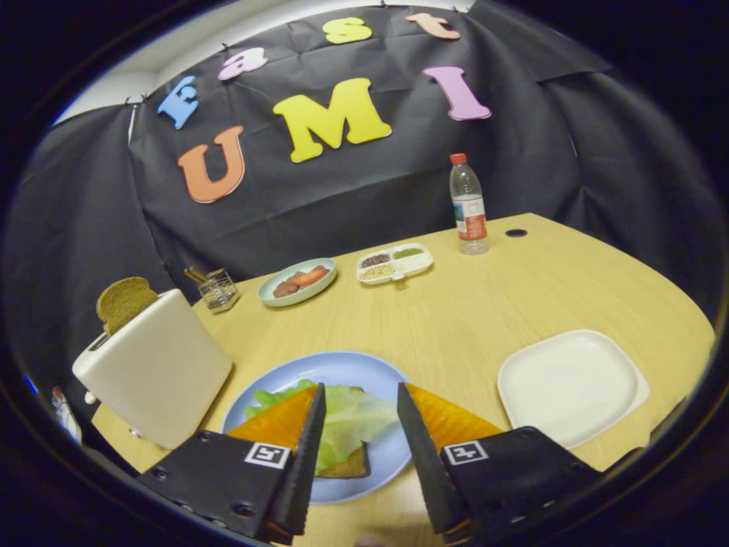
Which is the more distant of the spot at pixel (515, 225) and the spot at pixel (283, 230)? The spot at pixel (283, 230)
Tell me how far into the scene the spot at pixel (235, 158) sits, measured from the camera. About 73.1 centimeters
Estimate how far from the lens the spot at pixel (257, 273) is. About 88.1 centimeters
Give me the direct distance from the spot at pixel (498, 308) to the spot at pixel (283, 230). About 75.1 centimeters
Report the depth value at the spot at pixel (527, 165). About 67.6 centimeters
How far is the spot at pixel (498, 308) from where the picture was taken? About 28.8 centimeters
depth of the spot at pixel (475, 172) About 73.1 centimeters
